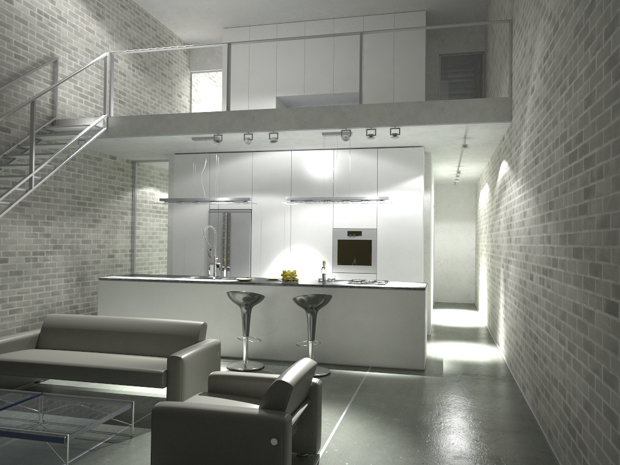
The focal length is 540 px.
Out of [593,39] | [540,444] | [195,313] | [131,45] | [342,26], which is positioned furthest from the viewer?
[342,26]

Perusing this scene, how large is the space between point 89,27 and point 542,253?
7.96 m

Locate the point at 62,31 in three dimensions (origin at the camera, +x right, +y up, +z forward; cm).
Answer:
(-380, 310, 826)

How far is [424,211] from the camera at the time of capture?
345 inches

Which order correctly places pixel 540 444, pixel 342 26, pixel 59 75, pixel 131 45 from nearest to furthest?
pixel 540 444, pixel 59 75, pixel 131 45, pixel 342 26

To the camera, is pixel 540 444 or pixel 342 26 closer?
pixel 540 444

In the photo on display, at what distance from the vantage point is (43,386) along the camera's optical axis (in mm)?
5482

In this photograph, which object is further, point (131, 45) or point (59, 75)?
point (131, 45)

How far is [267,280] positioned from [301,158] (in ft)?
7.70

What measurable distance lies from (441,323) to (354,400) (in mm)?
5339

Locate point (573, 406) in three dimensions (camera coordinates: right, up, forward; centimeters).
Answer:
(166, -110, 340)

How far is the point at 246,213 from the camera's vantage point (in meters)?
8.86

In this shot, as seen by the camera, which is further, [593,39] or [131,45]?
[131,45]

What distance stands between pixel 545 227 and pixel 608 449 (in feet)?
6.79

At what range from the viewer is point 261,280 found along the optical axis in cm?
731

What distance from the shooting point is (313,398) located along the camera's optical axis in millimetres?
3735

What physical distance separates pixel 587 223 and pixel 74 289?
771 cm

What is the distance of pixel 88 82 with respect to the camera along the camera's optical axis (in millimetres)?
8851

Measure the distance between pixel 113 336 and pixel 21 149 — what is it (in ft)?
12.0

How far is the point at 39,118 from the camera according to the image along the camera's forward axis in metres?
7.79

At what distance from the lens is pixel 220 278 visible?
7804 mm

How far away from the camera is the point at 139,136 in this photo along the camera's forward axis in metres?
7.74

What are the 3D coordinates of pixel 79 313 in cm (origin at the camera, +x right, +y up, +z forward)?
(-373, -132, 869)
